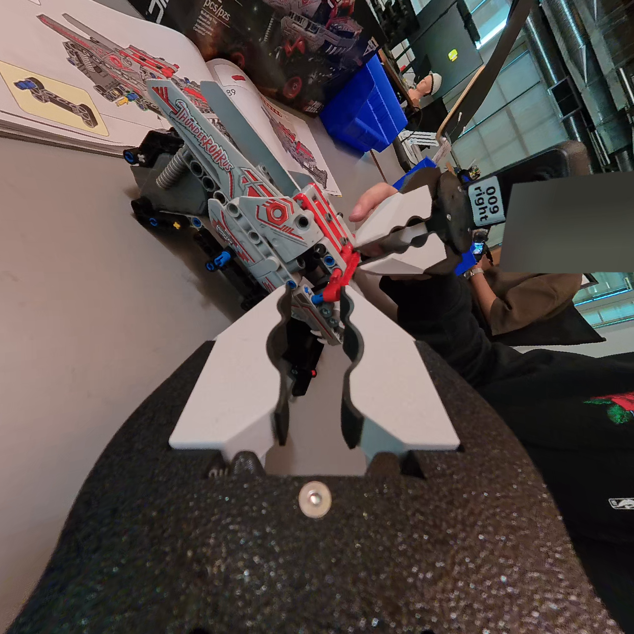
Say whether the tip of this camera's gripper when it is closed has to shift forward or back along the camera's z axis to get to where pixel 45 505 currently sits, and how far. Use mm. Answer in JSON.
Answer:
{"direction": "back", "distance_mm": 53}

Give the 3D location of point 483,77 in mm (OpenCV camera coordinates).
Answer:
(607, -873, 968)

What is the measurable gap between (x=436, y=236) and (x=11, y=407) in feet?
0.89

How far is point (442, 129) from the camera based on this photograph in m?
1.00

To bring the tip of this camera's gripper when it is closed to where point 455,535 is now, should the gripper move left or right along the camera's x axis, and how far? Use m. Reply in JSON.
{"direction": "right", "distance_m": 0.024}

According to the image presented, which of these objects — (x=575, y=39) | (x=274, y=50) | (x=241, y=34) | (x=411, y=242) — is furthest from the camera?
(x=575, y=39)

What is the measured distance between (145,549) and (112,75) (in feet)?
0.89

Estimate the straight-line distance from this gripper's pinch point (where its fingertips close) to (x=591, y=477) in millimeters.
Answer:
305

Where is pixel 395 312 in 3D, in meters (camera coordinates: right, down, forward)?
(0.124, -0.008, 0.418)

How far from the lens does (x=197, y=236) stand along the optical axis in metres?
0.16

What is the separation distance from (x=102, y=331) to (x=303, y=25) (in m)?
0.36

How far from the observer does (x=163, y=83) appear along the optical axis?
11.3 centimetres

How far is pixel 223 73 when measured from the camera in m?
0.27

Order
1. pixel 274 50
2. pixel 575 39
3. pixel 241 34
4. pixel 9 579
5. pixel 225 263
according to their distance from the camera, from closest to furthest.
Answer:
pixel 9 579 → pixel 225 263 → pixel 241 34 → pixel 274 50 → pixel 575 39

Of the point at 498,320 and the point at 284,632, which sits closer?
the point at 284,632

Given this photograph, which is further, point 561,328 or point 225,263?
point 561,328

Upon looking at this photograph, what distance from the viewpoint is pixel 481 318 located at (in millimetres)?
1093

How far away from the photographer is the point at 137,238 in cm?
15.9

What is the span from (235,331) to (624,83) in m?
6.36

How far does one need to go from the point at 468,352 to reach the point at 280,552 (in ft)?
1.27

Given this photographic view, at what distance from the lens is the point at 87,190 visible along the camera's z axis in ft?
0.49

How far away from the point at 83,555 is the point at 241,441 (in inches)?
1.22

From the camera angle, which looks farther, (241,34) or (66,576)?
(241,34)

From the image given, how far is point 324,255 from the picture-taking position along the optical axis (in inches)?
5.56

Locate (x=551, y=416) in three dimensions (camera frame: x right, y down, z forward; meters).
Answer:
(0.258, 0.110, 0.293)

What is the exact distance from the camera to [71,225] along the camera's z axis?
0.447ft

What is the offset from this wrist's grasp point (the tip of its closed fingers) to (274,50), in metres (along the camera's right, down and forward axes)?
(-0.046, -0.278, 0.139)
